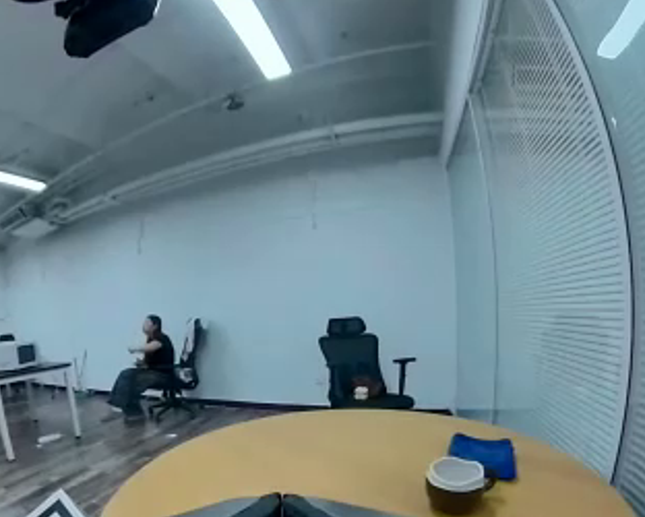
Can you tell how far the spot at (488, 300) is from the camera? Roughly is fine.
1.8 meters
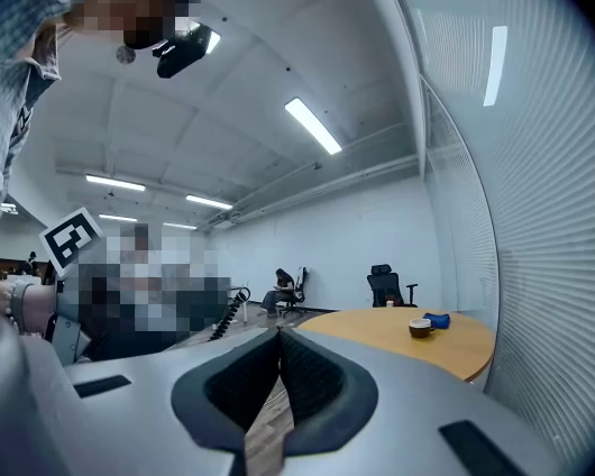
Can you tell how far the spot at (185, 241) is from the camera? Roughly is fine.
5.2 meters
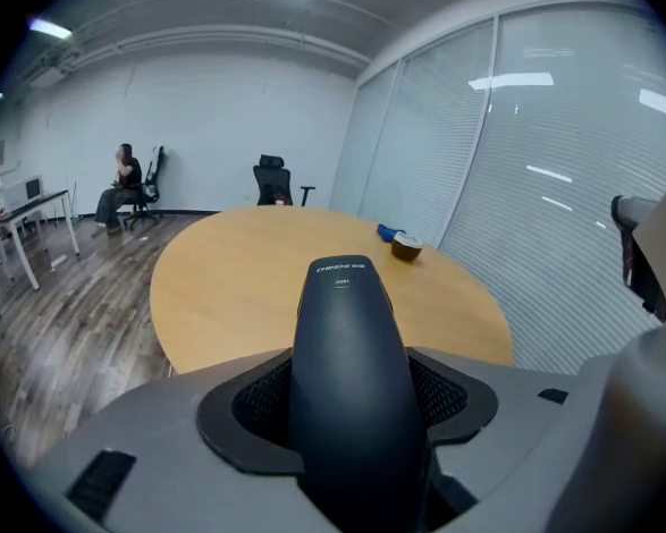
Can you tell how far the spot at (475, 259) is from the camera? Roughly is fine.
0.7 meters
